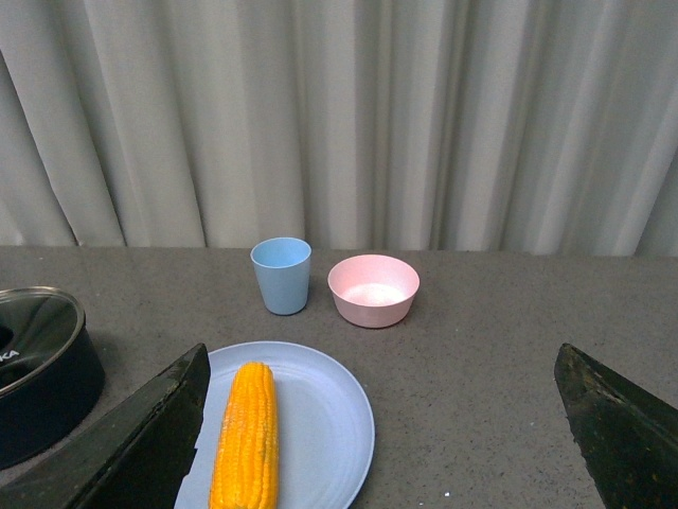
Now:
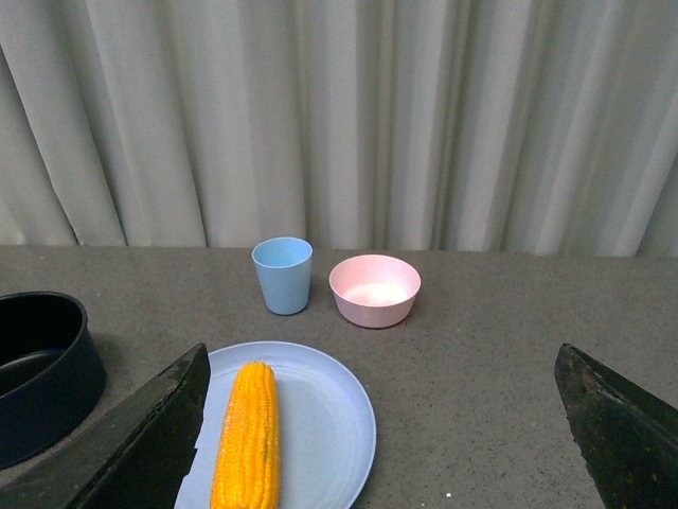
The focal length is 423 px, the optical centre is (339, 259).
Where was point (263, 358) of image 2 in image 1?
[261, 358]
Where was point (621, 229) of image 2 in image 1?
[619, 228]
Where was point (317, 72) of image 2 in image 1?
[315, 73]
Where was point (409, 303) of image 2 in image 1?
[408, 303]
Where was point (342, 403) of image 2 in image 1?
[341, 403]
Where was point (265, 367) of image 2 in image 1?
[263, 367]
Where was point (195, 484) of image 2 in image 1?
[194, 483]
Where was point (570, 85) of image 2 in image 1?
[568, 85]
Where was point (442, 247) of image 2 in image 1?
[440, 247]
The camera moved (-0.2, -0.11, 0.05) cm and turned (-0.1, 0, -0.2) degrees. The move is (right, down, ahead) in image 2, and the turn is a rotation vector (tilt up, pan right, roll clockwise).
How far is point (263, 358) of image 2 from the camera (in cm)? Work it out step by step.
Match in image 1: (261, 358)
Lens distortion: small
Corrected for the turn = (261, 358) rotated by (0.1, 0, 0.2) degrees = (261, 357)
Parallax in x = 261 - 263 = -2 px, too small to triangulate
Depth ~ 46.8 cm
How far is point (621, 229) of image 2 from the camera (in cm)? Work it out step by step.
Match in image 1: (619, 228)
Lens distortion: small
Corrected for the turn = (619, 228) rotated by (0.1, 0, 0.2) degrees = (619, 228)
Parallax in x = 619 - 621 = -2 px, too small to triangulate
Depth ~ 67.2 cm
